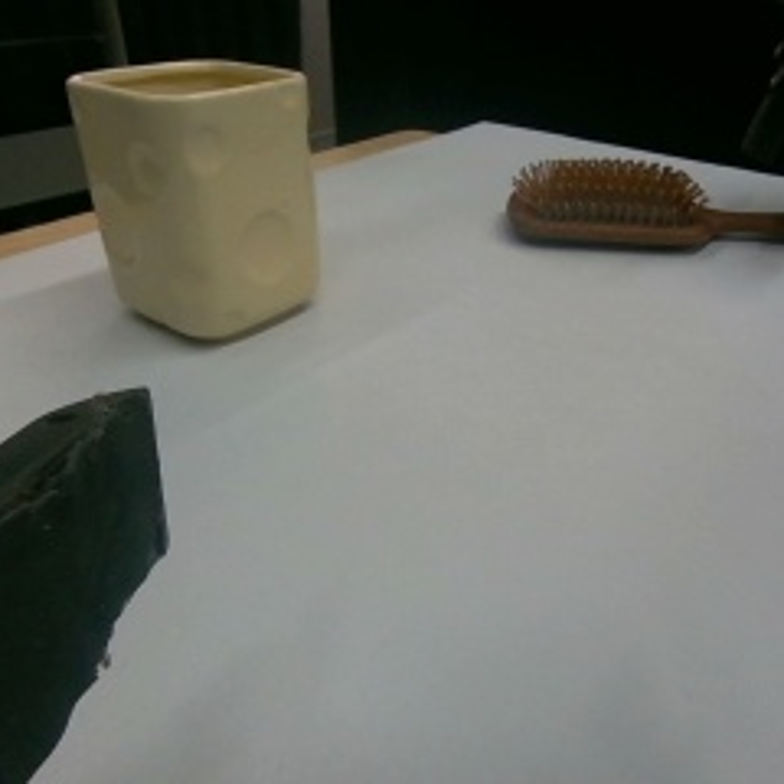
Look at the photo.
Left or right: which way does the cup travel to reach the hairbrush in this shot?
Right.
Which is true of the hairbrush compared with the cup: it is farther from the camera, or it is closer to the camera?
Farther.
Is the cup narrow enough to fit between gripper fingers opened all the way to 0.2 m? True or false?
True.
